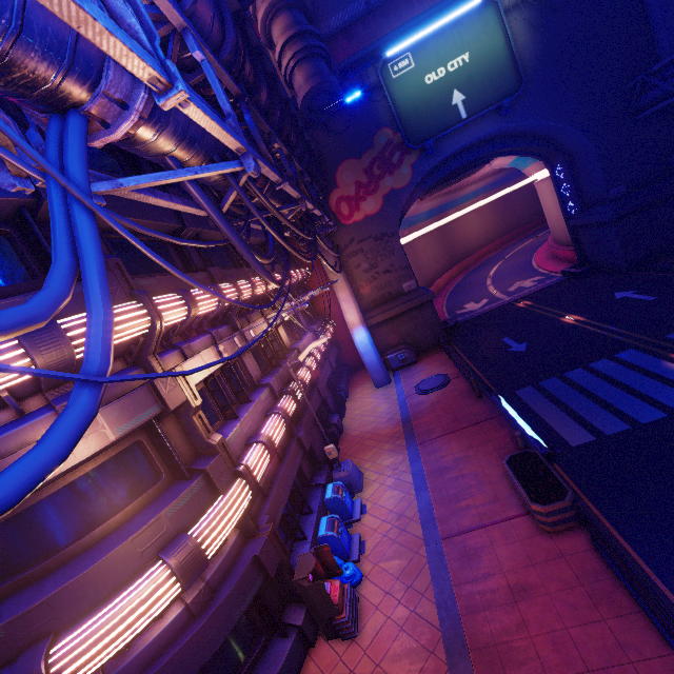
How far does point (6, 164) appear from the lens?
350 cm

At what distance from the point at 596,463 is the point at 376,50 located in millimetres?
27621

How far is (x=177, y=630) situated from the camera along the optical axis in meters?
6.73

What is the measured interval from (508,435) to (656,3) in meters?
26.0

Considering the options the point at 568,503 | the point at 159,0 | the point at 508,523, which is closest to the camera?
the point at 159,0

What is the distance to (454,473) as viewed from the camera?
1189cm

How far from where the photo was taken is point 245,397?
11930 mm

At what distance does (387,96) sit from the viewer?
69.6 ft

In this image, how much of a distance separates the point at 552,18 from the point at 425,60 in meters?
7.69

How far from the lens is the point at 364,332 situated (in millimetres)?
21906

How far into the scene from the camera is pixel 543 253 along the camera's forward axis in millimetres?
38125

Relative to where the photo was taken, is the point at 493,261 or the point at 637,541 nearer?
the point at 637,541

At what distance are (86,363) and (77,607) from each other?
5.93m

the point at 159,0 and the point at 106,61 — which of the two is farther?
the point at 159,0

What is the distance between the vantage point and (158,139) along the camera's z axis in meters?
4.86

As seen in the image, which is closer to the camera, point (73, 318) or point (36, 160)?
point (36, 160)

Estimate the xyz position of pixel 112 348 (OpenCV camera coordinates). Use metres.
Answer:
(-1.88, 0.09, 2.81)

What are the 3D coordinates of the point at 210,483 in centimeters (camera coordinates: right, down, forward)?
(-285, 330, 757)

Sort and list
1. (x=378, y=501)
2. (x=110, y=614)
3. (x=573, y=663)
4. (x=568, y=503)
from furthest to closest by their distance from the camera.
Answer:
(x=378, y=501) → (x=568, y=503) → (x=573, y=663) → (x=110, y=614)

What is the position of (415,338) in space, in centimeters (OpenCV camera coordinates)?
(581, 12, 2497)

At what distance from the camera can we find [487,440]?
12727mm

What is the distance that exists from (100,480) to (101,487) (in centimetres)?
12

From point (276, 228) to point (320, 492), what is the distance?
9.98 m
